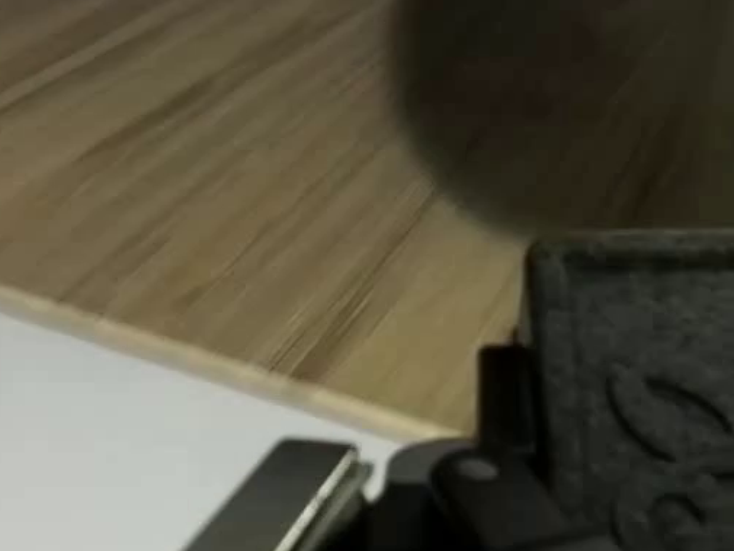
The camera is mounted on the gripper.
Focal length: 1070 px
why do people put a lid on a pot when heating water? The lid traps heat and steam, so the water boils sooner and uses less energy.
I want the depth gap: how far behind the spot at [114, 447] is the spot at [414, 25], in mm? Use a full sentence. The spot at [414, 25] is farther from the camera than the spot at [114, 447] by 338 mm.
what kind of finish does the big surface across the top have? It has a brown wood-grain finish with darker streaks.
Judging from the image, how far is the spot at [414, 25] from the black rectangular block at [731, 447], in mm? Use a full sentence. Taking depth into account, the spot at [414, 25] and the black rectangular block at [731, 447] are 626 mm apart.
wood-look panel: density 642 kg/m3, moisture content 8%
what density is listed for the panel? The listed density is 642 kg/m3.
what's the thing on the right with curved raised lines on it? It's a dark grey, rough-textured part with squared edges, though I can't tell exactly what it's for.
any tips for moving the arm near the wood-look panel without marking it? Move slowly and keep the hard dark parts clear of the panel so they don't scrape its face or edge.
